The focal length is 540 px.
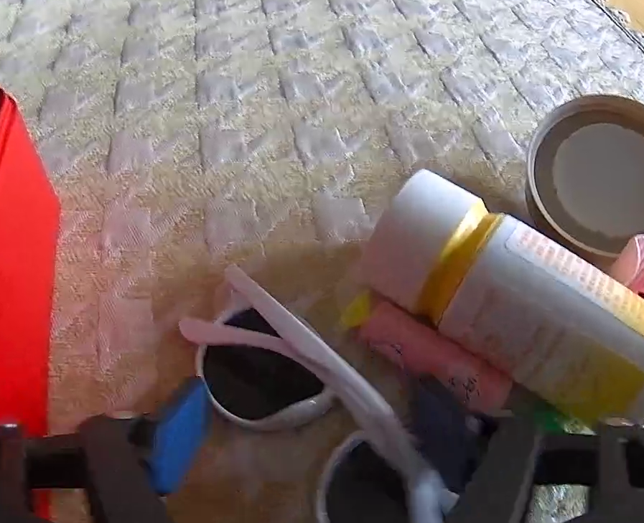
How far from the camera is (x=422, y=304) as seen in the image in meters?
0.164

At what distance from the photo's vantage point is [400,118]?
0.253 m

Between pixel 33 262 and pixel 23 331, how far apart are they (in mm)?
30

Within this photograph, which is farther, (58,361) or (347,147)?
(347,147)

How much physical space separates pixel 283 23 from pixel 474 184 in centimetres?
15.9

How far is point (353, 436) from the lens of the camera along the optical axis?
15.9 centimetres

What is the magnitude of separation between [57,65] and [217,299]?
0.632 ft

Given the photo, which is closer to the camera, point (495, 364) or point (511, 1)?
point (495, 364)

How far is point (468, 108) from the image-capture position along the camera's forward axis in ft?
0.857

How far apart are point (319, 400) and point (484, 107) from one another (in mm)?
179

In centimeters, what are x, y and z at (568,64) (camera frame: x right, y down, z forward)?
(15.6, -12.4, 29.8)

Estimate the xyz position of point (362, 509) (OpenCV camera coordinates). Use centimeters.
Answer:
(1.2, 7.3, 14.5)

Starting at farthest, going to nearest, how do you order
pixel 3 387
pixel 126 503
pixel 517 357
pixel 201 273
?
pixel 201 273
pixel 517 357
pixel 3 387
pixel 126 503

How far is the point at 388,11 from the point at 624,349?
26.1cm

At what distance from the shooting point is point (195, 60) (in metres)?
0.276

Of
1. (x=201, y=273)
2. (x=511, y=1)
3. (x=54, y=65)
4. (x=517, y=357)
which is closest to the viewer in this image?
(x=517, y=357)

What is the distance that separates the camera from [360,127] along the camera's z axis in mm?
247

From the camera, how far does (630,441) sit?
78mm

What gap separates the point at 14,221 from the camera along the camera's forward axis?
15.7 cm

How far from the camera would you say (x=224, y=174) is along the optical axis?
0.226 meters

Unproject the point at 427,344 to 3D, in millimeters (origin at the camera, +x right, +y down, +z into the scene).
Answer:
(33, 26, 167)

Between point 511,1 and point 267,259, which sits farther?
point 511,1

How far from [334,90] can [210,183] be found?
0.086 m
